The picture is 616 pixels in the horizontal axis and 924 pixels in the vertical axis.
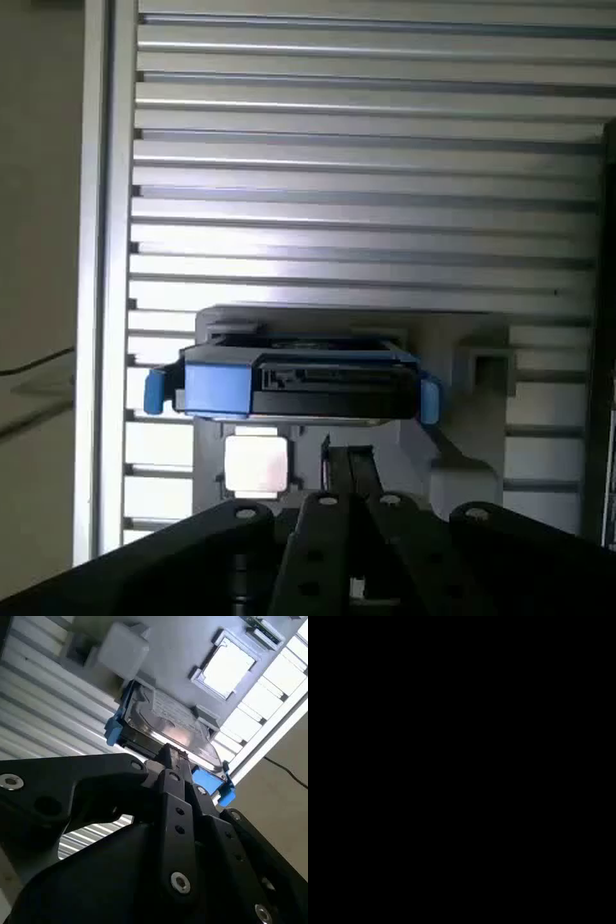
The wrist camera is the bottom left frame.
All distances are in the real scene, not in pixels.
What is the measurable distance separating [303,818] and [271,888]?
1601 mm

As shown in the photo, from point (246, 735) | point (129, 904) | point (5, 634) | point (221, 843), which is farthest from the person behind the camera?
point (246, 735)

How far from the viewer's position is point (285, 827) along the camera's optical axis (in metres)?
1.484

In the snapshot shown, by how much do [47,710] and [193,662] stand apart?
0.658ft

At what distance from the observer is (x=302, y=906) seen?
0.252 ft

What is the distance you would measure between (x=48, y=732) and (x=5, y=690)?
0.238 feet

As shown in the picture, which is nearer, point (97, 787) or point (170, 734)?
point (97, 787)

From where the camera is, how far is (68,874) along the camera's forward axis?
62 millimetres

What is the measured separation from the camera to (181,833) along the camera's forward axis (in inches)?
3.37

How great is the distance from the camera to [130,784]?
0.108 metres

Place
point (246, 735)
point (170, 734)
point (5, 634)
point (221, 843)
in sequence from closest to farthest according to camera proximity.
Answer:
point (221, 843) < point (170, 734) < point (5, 634) < point (246, 735)

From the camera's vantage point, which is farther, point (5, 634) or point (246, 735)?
point (246, 735)

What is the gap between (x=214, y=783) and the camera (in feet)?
0.697

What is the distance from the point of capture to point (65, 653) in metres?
0.295

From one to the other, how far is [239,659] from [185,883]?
11.07 inches

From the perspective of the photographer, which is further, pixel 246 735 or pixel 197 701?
pixel 246 735

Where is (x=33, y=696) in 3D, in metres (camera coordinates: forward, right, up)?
(0.333, -0.156, 0.096)

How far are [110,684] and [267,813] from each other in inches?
53.66

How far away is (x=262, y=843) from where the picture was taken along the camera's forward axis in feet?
0.333

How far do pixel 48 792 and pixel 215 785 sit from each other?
6.33 inches

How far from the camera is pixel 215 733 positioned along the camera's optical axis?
0.315 metres

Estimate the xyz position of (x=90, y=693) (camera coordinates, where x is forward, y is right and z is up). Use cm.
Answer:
(32.9, -8.2, 9.9)

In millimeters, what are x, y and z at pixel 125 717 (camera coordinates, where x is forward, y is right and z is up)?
(191, -21, 39)
